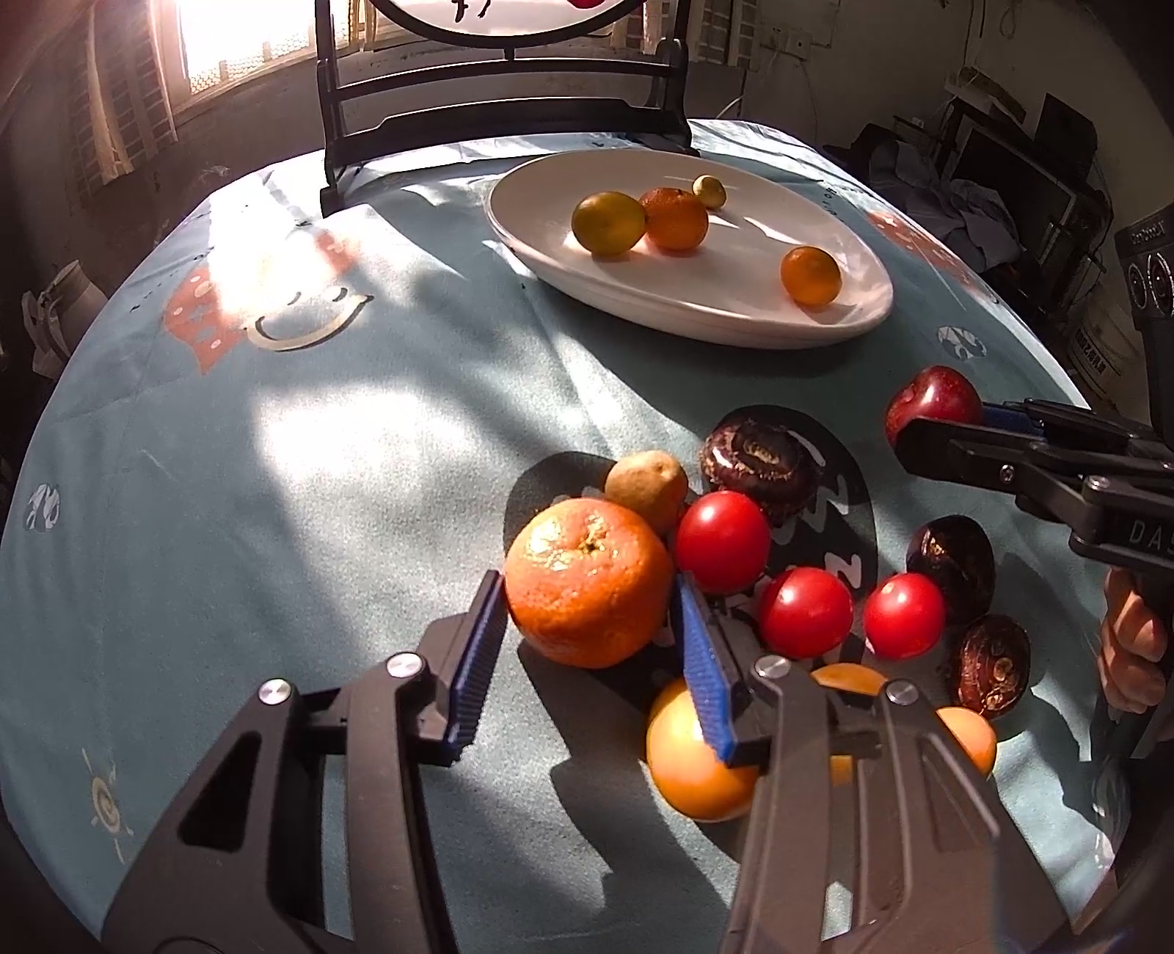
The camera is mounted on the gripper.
| object width the orange fruit seen at column 588, row 571 | 4.3 centimetres |
| closer to viewer the orange fruit seen at column 588, row 571 vs the blue patterned cloth seen at column 234, row 508 | the orange fruit |
